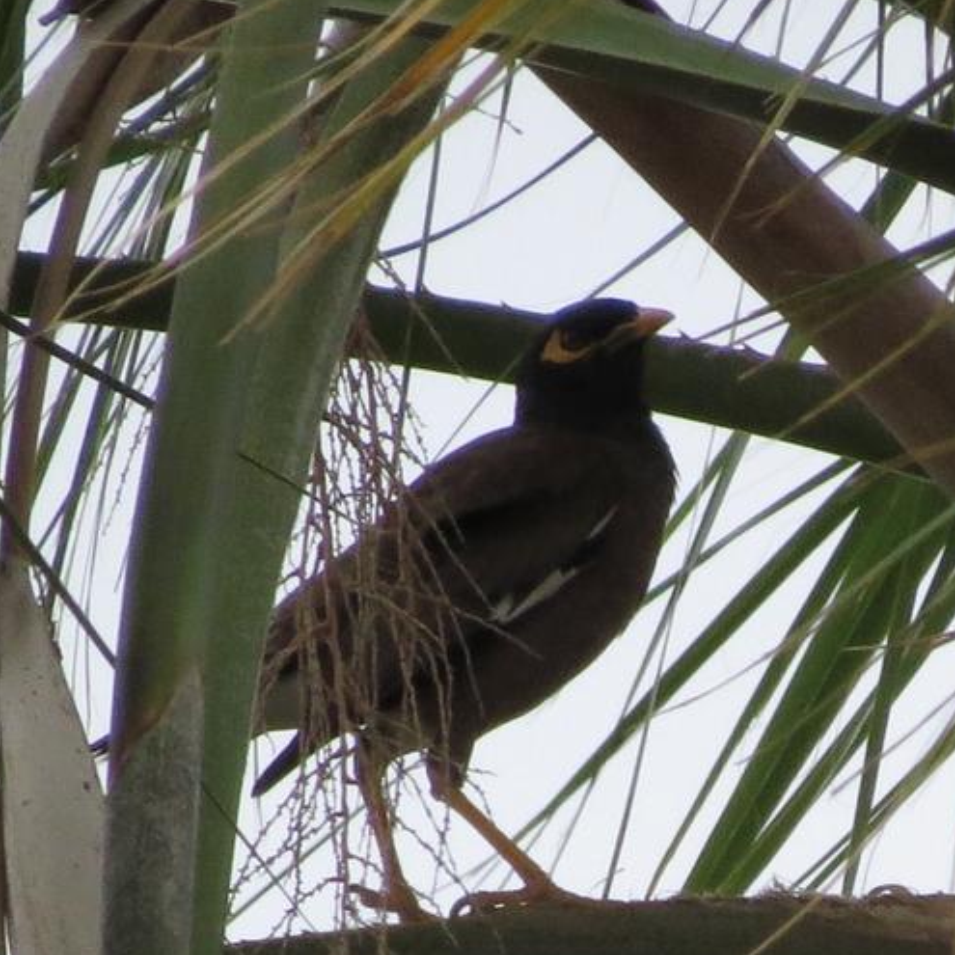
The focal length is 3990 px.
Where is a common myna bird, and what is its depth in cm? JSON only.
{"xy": [481, 583], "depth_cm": 110.9}
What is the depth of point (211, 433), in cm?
51.6
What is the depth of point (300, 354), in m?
0.539
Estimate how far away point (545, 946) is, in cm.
64.6
